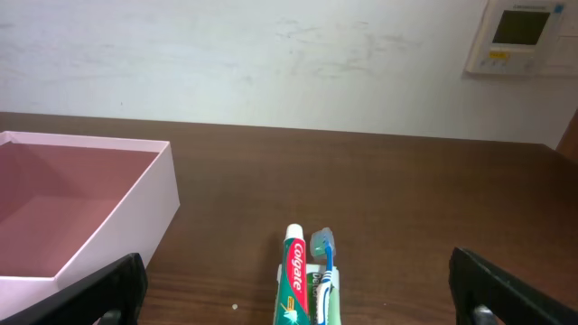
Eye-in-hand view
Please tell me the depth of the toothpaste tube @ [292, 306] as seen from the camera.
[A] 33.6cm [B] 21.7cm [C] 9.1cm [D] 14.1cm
B
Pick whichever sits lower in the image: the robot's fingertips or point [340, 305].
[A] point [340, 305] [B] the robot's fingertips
A
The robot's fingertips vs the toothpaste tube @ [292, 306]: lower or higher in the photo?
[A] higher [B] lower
A
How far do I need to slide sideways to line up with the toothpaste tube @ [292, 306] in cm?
0.4cm to the right
